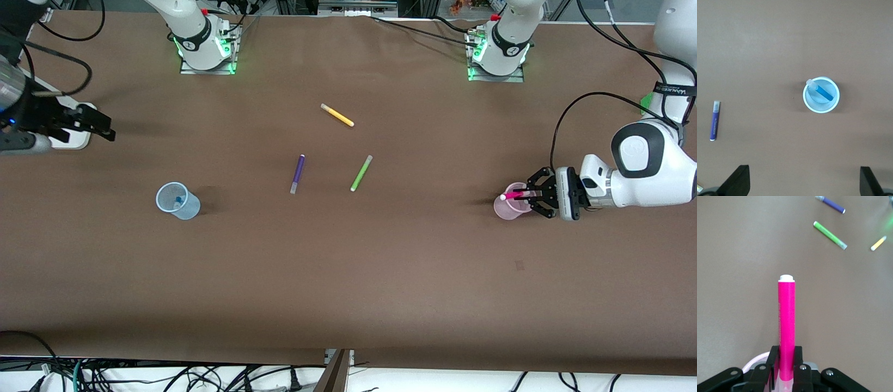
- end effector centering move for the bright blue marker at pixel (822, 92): 0.9 inches to the right; 1.9 inches up
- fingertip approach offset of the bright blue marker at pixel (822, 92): 13.5 inches
